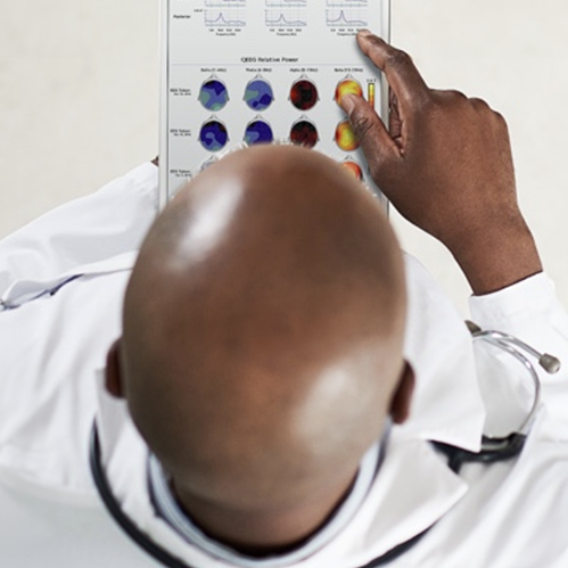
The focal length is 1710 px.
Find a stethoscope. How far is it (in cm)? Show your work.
Pixel: (447, 450)
Edge pixels: (120, 525), (557, 371)
Apparent size = √((557 − 120)² + (525 − 371)²) = 463 px
Physical size ≈ 27.0 cm
Depth = focal length × physical size ÷ apparent size = 1710 × 27.0 ÷ 463 = 99.7 cm
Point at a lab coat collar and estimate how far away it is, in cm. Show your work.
Pixel: (404, 447)
Edge pixels: (128, 512), (483, 406)
Apparent size = √((483 − 128)² + (512 − 406)²) = 370 px
Physical size ≈ 20.4 cm
Depth = focal length × physical size ÷ apparent size = 1710 × 20.4 ÷ 370 = 94.3 cm
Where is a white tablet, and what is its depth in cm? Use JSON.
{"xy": [266, 34], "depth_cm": 132.5}
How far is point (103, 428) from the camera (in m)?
0.931
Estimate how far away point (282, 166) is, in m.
0.806
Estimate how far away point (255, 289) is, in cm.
78.5
